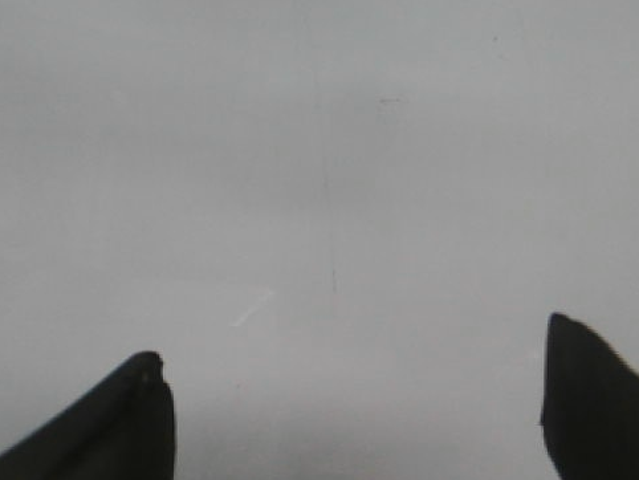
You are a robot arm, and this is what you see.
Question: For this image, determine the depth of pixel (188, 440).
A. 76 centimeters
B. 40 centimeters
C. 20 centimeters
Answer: B. 40 centimeters

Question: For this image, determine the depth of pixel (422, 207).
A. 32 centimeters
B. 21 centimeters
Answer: A. 32 centimeters

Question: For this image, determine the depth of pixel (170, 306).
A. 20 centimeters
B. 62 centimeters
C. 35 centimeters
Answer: C. 35 centimeters

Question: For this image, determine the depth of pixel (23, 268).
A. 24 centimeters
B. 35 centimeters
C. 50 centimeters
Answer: B. 35 centimeters

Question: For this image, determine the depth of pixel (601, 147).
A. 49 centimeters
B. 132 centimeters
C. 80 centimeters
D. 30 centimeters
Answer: D. 30 centimeters

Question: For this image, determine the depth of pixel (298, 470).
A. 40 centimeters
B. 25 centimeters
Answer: A. 40 centimeters

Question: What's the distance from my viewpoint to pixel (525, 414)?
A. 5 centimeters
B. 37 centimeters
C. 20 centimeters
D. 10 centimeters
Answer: B. 37 centimeters

